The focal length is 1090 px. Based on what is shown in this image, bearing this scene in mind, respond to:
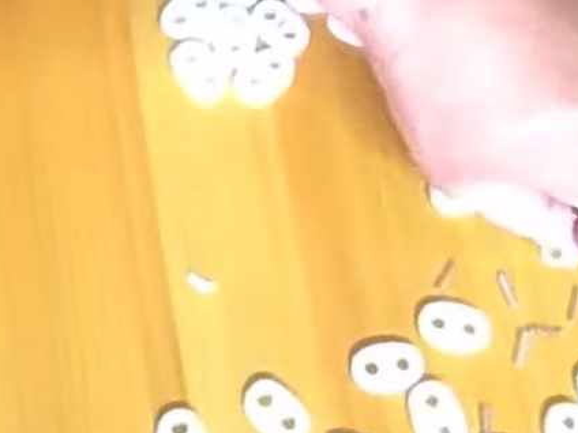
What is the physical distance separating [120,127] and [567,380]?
172mm

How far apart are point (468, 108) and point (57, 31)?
0.163 m

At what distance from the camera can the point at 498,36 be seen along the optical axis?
29.4cm

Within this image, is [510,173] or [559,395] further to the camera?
[559,395]

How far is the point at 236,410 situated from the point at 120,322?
0.157 ft

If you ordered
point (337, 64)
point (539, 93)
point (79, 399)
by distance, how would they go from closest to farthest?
point (539, 93) < point (79, 399) < point (337, 64)

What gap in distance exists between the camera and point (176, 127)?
38.1 centimetres

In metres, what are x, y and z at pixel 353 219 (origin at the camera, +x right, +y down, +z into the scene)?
(0.022, 0.001, 0.376)

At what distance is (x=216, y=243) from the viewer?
370 millimetres

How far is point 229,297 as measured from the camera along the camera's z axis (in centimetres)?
36.4

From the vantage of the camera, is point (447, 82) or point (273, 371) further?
point (273, 371)

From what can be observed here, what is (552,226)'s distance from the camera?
1.247ft

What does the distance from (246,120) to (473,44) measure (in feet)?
0.360

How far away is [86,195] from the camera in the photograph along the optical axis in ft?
1.229

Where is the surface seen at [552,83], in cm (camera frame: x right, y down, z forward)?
(6.9, -3.5, 29.6)

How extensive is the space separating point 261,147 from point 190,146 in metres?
0.025

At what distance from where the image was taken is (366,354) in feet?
1.188

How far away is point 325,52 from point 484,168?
0.097 m

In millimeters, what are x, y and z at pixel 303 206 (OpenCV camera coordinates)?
(5, -4, 376)

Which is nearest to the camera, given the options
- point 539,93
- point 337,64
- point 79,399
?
point 539,93

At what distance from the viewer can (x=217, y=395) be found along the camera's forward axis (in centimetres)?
35.3

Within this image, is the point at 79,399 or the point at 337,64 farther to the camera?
the point at 337,64

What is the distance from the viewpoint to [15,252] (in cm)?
36.9
